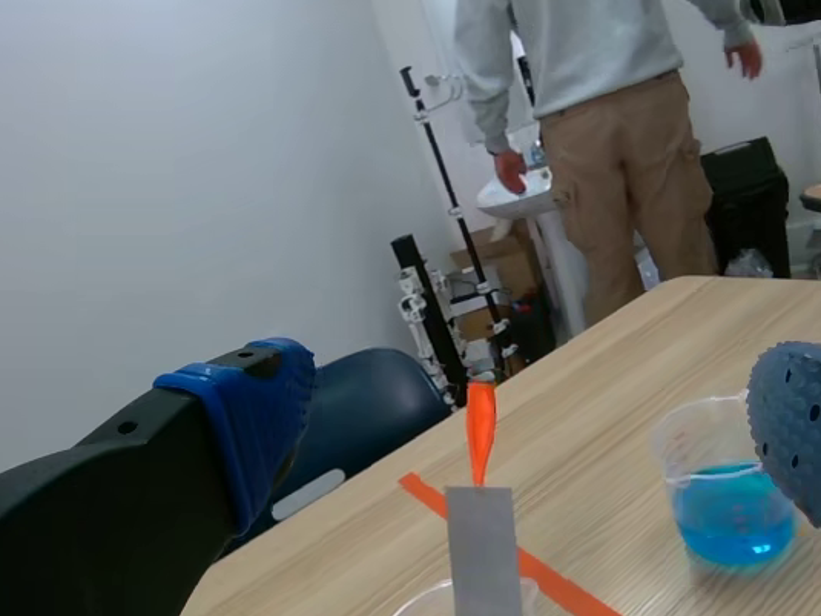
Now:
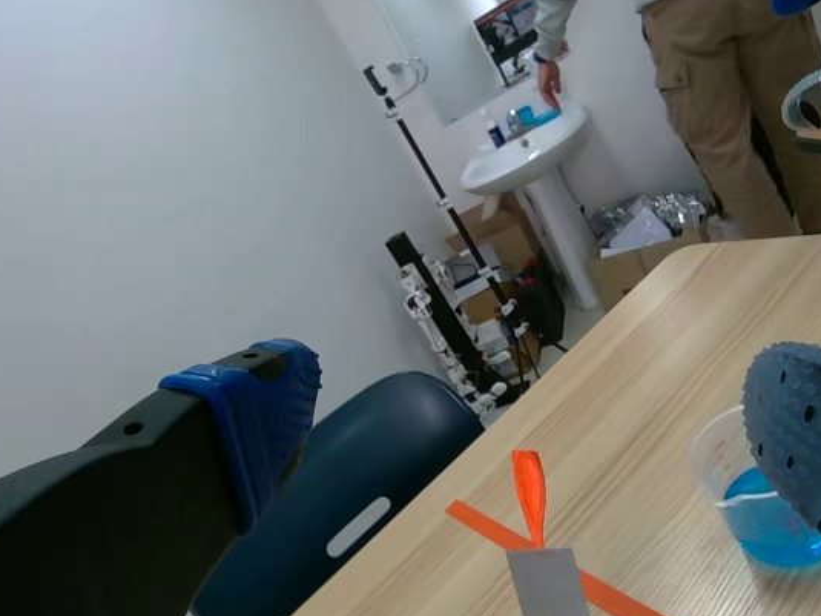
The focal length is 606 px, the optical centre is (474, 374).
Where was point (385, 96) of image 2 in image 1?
[417, 98]
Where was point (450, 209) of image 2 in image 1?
[460, 219]
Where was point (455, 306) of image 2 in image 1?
[448, 318]
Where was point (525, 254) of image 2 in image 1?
[526, 282]
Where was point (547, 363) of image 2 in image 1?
hidden
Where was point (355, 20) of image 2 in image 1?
[402, 28]
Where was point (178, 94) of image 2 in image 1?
[216, 57]
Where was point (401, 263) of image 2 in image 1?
[403, 264]
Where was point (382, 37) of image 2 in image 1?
[425, 49]
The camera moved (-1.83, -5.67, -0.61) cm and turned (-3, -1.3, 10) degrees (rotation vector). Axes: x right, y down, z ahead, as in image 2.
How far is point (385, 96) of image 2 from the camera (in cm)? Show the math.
Same point in image 1: (417, 98)
Lens distortion: small
With the camera's turn undone = (417, 98) rotated by (3, 1.3, -10) degrees = (379, 73)
Shift in y = 73 - 96 = -23 px
Pixels from centre = 73 - 374 = -301 px
Depth = (focal length · move down - pixels from centre · move ahead) / shift = (606 · (-5.67) - (-301) · (-0.61)) / (-23) = (-3436.02 - 183.61) / (-23) = -3619.63 / (-23) = 157.4 cm
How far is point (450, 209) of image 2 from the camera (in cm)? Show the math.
Same point in image 1: (460, 219)
Lens distortion: small
With the camera's turn undone = (460, 219) rotated by (3, 1.3, -10) degrees = (444, 189)
Shift in y = 189 - 209 = -20 px
Pixels from centre = 189 - 374 = -185 px
Depth = (focal length · move down - pixels from centre · move ahead) / shift = (606 · (-5.67) - (-185) · (-0.61)) / (-20) = (-3436.02 - 112.85) / (-20) = -3548.87 / (-20) = 177.4 cm
